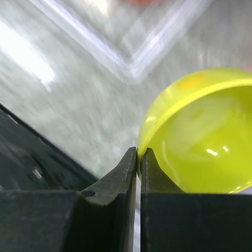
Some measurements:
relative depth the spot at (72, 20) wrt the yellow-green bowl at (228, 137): 17.2 centimeters
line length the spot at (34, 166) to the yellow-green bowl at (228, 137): 34.3 centimeters
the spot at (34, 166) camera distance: 40.7 centimeters
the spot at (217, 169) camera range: 18.1 centimeters
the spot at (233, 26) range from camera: 35.5 centimeters
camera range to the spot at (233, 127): 17.5 centimeters
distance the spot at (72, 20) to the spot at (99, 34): 4.5 centimeters
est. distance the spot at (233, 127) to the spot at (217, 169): 3.8 centimeters
